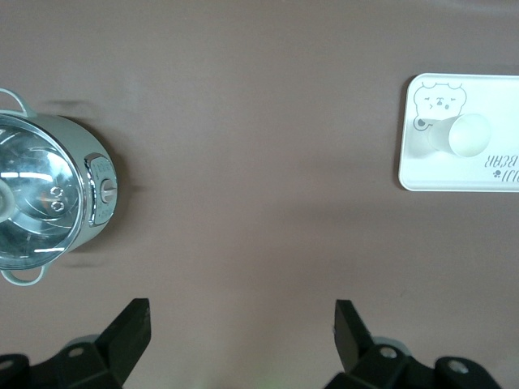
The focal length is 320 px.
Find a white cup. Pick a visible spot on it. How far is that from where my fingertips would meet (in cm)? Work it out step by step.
Where the fingertips would meet: pixel (242, 316), depth: about 16.4 cm
White cup: pixel (462, 135), depth: about 54.5 cm
Ahead = object depth - fingertip depth = 54.5 - 16.4 = 38.1 cm
Right of the fingertips: about 36.1 cm
Down from the fingertips: about -17.1 cm
Straight-line distance = sqrt(ahead^2 + right^2 + down^2) = sqrt(38.1^2 + 36.1^2 + (-17.1)^2) = 55.2 cm
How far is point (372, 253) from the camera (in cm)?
65.3
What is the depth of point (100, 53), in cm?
55.8
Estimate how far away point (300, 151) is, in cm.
60.6
